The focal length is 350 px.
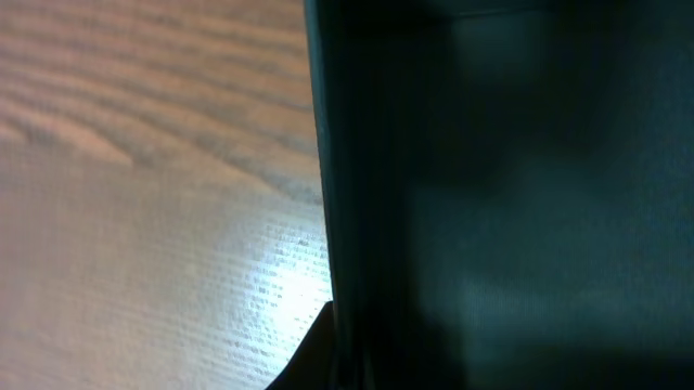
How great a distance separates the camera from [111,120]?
16.4cm

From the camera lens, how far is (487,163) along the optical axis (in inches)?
5.39

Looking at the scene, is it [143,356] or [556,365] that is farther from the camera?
[143,356]

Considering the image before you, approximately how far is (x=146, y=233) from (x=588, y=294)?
195 mm

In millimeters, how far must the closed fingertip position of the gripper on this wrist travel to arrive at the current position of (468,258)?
68

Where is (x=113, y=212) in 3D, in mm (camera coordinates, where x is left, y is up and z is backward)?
(115, -9, -170)

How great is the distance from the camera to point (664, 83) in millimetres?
124

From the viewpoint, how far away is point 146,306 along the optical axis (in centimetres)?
17.4

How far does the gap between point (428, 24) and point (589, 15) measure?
56mm

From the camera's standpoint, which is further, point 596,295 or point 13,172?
point 13,172

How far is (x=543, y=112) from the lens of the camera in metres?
0.13

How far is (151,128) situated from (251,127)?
0.05m

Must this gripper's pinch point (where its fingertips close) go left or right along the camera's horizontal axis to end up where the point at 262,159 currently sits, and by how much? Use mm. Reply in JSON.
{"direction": "left", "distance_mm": 37}

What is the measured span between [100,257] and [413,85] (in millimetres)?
171

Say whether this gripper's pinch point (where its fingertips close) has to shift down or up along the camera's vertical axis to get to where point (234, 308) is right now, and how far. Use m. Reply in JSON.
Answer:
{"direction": "down", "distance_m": 0.020}

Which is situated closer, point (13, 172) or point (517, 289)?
point (517, 289)

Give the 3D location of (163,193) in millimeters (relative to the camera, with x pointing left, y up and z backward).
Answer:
(87, 1, -164)

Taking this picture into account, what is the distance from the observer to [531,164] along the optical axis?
0.442ft

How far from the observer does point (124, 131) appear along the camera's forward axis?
6.42 inches

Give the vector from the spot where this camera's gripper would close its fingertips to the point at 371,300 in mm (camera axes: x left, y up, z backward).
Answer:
(-10, -11, -54)

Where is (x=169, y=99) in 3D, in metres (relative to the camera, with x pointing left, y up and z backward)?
(0.081, 0.043, -0.157)

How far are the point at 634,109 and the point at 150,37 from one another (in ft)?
0.65

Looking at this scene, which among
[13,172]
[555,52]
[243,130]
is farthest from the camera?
[13,172]

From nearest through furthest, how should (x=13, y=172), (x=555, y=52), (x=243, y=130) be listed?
(x=555, y=52) < (x=243, y=130) < (x=13, y=172)

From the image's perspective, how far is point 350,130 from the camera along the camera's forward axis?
0.14 metres

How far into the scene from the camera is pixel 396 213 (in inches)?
5.66

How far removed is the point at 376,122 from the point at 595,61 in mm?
82
